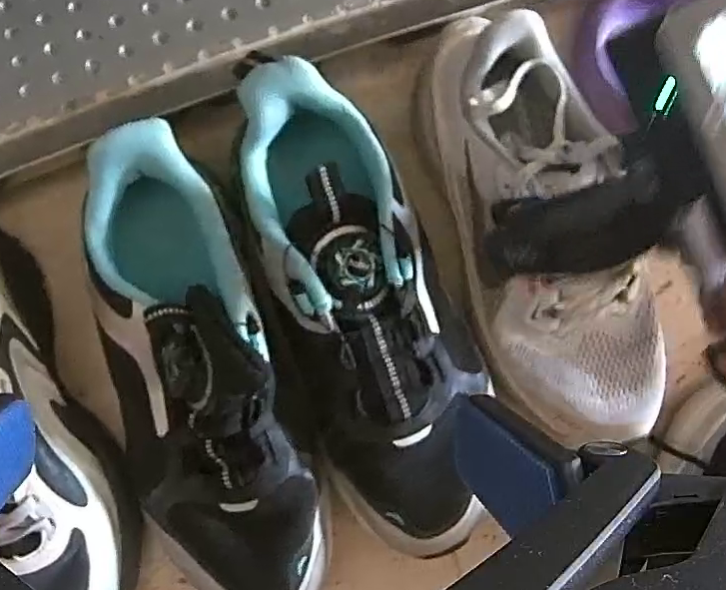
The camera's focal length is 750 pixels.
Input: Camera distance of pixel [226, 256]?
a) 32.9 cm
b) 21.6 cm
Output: a
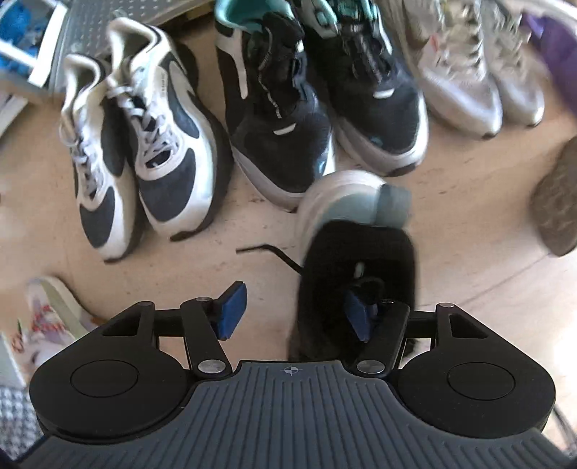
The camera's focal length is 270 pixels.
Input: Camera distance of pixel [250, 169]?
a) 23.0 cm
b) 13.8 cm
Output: a
